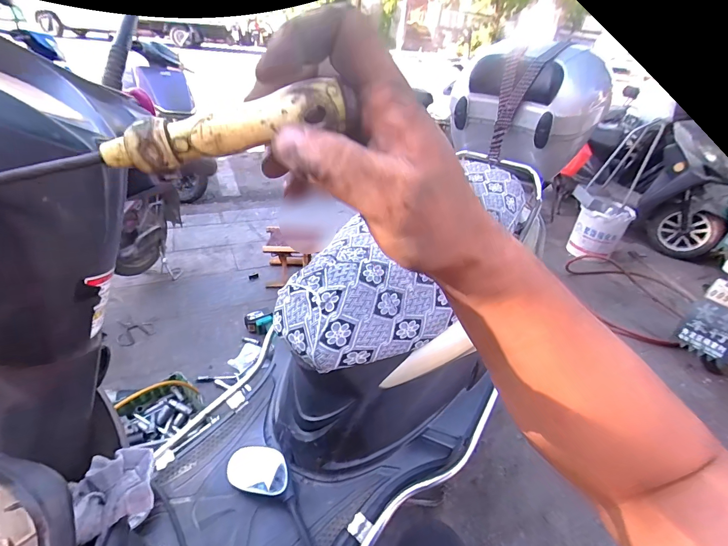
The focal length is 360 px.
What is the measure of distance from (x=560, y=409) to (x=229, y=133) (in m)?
0.262

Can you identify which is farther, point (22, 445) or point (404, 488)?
point (404, 488)

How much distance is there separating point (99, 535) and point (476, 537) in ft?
3.320

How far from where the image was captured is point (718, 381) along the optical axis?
5.832ft

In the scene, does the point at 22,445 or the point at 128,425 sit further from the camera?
the point at 128,425

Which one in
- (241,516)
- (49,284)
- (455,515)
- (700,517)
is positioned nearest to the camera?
(700,517)

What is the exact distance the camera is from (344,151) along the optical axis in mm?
153

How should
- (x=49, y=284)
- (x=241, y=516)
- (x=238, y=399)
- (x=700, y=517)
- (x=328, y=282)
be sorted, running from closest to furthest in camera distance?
1. (x=700, y=517)
2. (x=49, y=284)
3. (x=328, y=282)
4. (x=241, y=516)
5. (x=238, y=399)

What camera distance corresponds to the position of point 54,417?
0.955 feet

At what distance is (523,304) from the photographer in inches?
8.10

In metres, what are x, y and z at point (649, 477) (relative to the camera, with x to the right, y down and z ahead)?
(0.187, 0.134, 0.235)

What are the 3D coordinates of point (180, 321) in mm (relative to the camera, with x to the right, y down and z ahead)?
(-811, 215, 1594)

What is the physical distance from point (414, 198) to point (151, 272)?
6.567 feet

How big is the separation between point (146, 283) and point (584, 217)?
276.2cm

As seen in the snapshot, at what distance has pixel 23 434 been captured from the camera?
0.270 meters

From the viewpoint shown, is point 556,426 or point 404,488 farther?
point 404,488

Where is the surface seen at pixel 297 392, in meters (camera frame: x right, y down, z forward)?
(-0.141, 0.252, 0.760)

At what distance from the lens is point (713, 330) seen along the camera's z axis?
160.5 cm

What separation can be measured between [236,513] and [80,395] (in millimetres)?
519

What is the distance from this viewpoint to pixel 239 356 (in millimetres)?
1434

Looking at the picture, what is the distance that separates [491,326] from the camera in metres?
0.226

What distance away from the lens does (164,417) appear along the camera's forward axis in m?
1.136

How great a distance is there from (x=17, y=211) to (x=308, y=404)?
0.607 m
